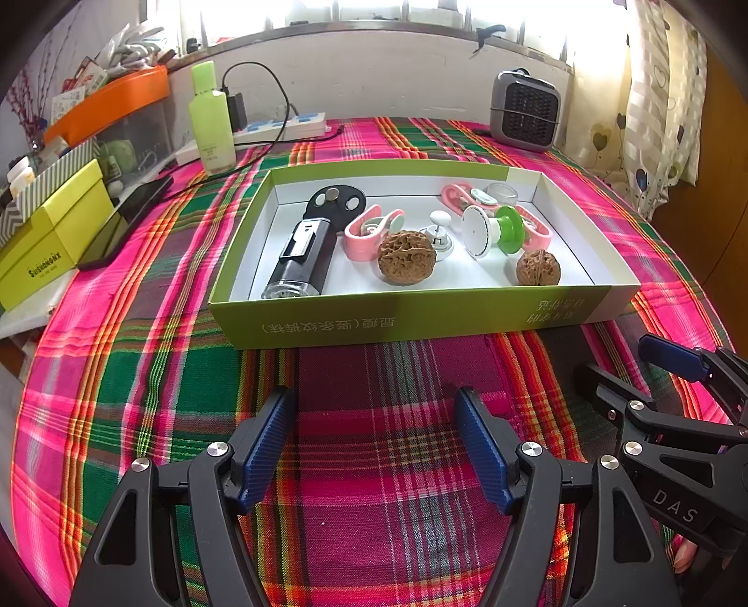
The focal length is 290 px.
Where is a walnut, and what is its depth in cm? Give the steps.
Pixel: (406, 257)
Opposite edges: (378, 266), (433, 249)
Apparent span = sqrt((433 - 378)^2 + (266 - 249)^2) = 58 px
Physical span: about 3.0 cm
Distance = focal length * physical span / apparent span = 290 * 3.0 / 58 = 15.0 cm
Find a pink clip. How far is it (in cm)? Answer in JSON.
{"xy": [359, 247], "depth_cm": 16.6}
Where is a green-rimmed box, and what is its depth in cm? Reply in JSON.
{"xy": [598, 285], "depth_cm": 11.6}
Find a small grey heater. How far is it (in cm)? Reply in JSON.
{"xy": [526, 104], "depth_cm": 30.4}
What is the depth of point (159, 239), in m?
0.21
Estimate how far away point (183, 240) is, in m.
0.20
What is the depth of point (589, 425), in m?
0.11
